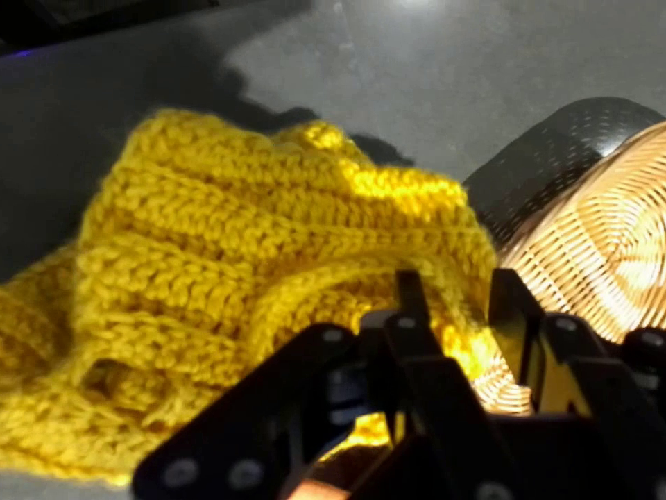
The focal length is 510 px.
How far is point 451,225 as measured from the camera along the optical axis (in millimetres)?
178

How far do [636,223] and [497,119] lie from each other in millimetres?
106

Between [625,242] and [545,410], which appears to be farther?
[625,242]

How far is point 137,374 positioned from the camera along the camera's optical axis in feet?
0.510

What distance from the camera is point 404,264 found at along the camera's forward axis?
0.162m

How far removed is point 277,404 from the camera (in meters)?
0.096

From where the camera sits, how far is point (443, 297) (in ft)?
0.526

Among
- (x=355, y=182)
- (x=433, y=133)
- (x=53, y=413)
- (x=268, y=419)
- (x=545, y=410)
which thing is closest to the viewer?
(x=268, y=419)

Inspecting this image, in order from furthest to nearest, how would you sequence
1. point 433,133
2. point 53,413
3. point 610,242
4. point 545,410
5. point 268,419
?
point 610,242 > point 433,133 > point 53,413 > point 545,410 > point 268,419

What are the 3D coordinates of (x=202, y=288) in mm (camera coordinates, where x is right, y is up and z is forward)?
(-39, -12, 158)

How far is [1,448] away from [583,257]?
0.887 ft

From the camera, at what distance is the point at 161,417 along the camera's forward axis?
153mm

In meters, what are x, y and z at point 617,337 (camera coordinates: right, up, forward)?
(0.169, -0.052, 0.292)

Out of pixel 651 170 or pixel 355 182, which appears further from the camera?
pixel 651 170

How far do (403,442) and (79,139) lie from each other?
0.189 meters

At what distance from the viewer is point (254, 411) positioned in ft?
0.312

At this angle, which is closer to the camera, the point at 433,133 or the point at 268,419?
the point at 268,419

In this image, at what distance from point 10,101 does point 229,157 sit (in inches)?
4.08

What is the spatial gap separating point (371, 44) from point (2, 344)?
189mm

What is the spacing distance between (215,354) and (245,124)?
116 millimetres

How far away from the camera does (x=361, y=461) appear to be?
0.862 ft

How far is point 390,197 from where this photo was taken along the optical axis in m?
0.179

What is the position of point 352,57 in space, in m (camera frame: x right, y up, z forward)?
(0.009, 0.090, 0.238)
